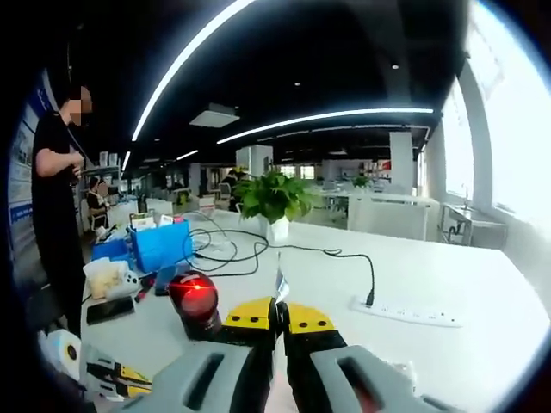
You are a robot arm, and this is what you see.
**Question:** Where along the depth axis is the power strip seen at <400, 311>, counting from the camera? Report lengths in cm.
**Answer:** 31.1cm.

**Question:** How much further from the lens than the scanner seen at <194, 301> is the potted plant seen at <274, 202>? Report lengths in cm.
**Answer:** 49.6cm.

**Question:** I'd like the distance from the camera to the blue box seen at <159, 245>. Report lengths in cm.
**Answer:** 49.8cm.

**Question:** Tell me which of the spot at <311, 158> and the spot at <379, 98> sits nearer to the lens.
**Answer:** The spot at <379, 98>.

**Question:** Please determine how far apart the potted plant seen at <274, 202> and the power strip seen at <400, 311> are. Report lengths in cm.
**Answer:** 59.7cm.

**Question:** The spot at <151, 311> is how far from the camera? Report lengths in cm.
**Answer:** 29.9cm.

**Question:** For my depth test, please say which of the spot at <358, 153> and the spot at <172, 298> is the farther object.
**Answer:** The spot at <358, 153>.

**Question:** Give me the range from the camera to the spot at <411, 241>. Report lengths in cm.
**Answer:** 72.9cm.

